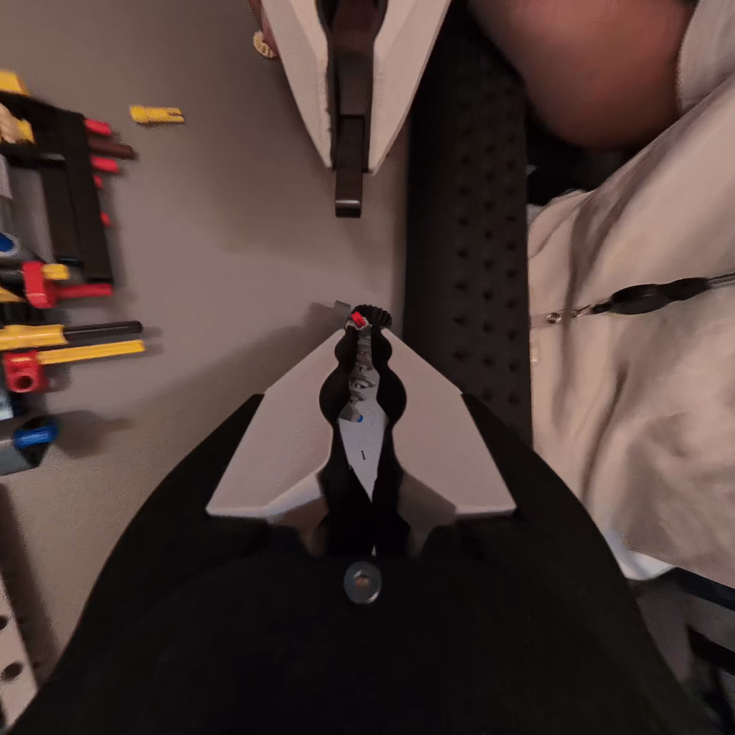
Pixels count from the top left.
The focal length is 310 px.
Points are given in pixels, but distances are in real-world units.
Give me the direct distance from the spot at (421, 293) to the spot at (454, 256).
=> Around 1.3 in.
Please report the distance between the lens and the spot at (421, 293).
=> Approximately 7.1 in.
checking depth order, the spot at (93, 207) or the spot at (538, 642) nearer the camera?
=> The spot at (538, 642).
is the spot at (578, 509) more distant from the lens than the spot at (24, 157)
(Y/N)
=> N
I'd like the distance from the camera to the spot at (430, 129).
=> Depth: 7.9 in.
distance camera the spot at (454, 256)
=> Estimated at 7.4 in.
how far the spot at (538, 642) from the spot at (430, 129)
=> Around 9.8 in, point to point.
